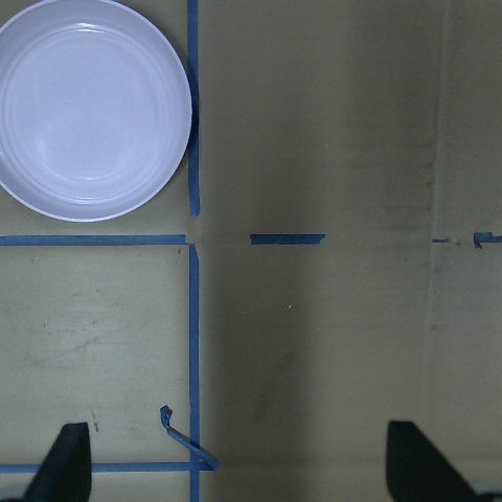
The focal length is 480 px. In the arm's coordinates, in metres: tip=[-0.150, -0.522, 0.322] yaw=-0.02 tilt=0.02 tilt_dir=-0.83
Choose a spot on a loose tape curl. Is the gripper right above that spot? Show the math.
Loose tape curl: at (180, 435)
Going straight down, the gripper lands at: (211, 270)
Offset right in the image ≈ -0.034 m
Offset up in the image ≈ -0.173 m
Image right, in the arm's axes = (cos(yaw), sin(yaw)) = (cos(-0.02), sin(-0.02)) = (1.000, -0.020)
Image up, in the arm's axes = (-sin(yaw), cos(yaw)) = (0.020, 1.000)
Move = offset right × image right + offset up × image up = -0.034 × (1.000, -0.020) + (-0.173) × (0.020, 1.000) = (-0.037, -0.172) m
Target = tip + move = (-0.150, -0.522) + (-0.037, -0.172) = (-0.187, -0.694) m
Length of the move = √((-0.037)² + (-0.172)²) = 0.176 m
Lined up (within 0.02 m)? 0.176 ≥ 0.02, so no
